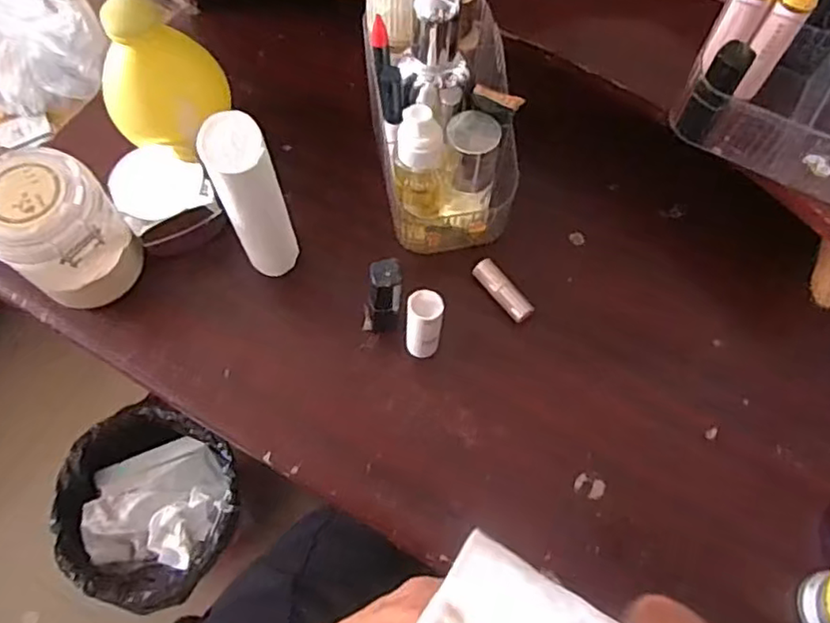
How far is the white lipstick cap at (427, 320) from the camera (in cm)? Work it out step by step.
Edge pixels: (426, 289), (423, 359)
Real size: about 4.8 cm
Size in pixels = sqrt((426 - 423)^2 + (359 - 289)^2) = 70 px
Focal length: about 630 px
Depth = focal length * real size / size in pixels = 630 * 4.8 / 70 = 43.2 cm
